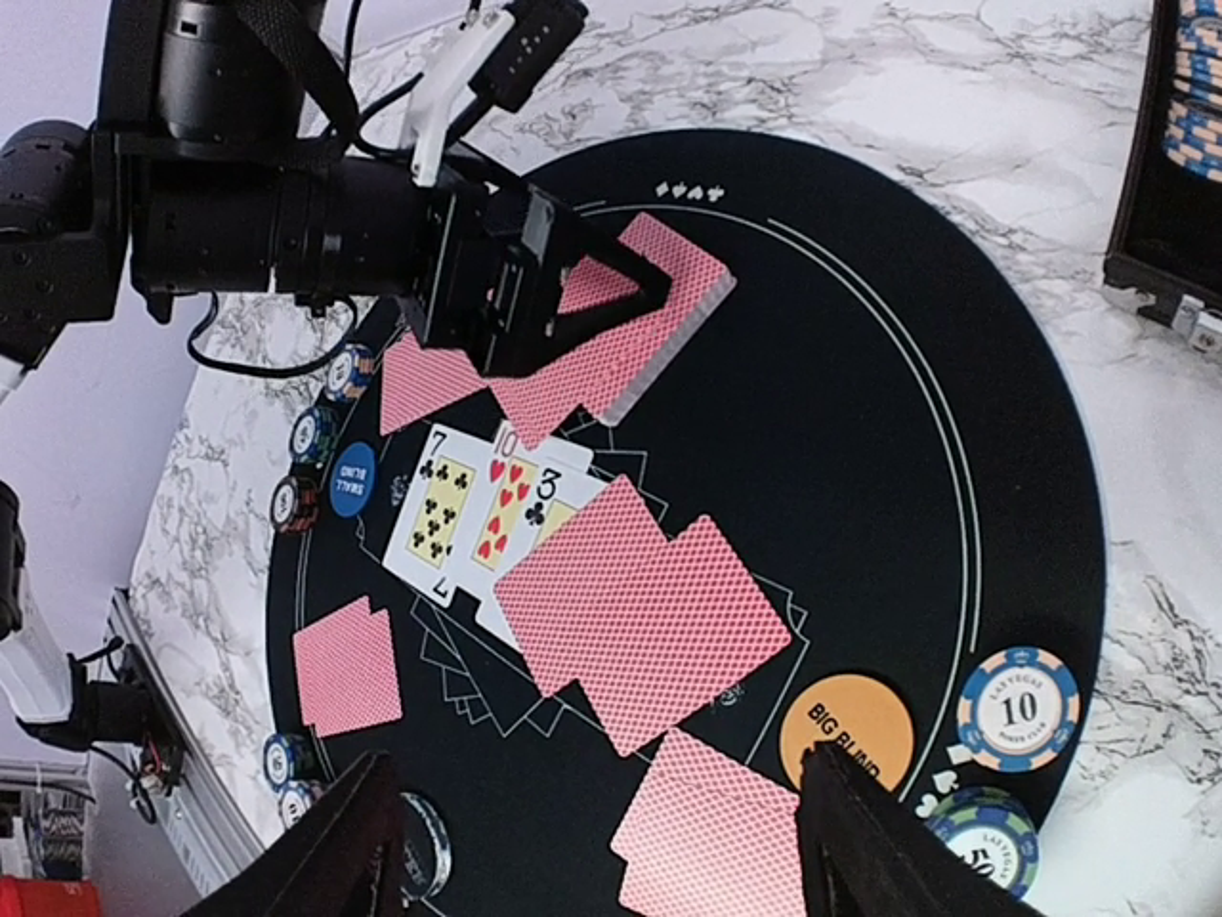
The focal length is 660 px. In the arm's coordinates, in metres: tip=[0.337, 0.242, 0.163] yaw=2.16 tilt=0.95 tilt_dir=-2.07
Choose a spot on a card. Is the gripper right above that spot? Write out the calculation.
Card: pixel (447, 488)
Where the gripper would land: (824, 719)
Error right in the image ≈ -0.192 m
Error up in the image ≈ 0.120 m
Image right, in the arm's axes = (cos(yaw), sin(yaw)) = (cos(2.16), sin(2.16)) = (-0.556, 0.831)
Image up, in the arm's axes = (-sin(yaw), cos(yaw)) = (-0.831, -0.556)
Move = error right · image right + error up · image up = -0.192 · (-0.556, 0.831) + 0.120 · (-0.831, -0.556) = (0.007, -0.226) m
Goal = tip + move = (0.337, 0.242) + (0.007, -0.226) = (0.344, 0.016) m
Length of the move = √(0.007² + (-0.226)²) = 0.226 m
Lined up (within 0.02 m)? 0.226 ≥ 0.02, so no
